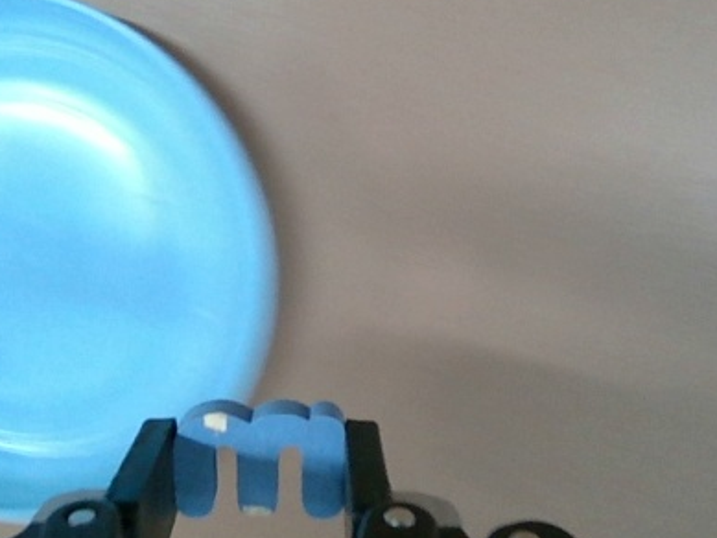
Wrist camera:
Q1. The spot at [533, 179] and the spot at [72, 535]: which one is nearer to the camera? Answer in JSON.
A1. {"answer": "spot at [72, 535]"}

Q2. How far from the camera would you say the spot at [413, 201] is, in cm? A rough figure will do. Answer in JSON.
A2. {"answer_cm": 27}

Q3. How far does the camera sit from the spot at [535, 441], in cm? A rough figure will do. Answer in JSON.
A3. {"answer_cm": 29}

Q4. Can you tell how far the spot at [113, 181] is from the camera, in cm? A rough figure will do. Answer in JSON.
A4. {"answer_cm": 26}

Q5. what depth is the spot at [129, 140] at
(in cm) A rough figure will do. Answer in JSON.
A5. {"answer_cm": 26}

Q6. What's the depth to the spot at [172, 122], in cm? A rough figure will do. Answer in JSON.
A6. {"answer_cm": 25}

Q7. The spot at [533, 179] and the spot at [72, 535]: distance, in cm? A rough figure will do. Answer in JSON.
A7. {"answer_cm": 20}

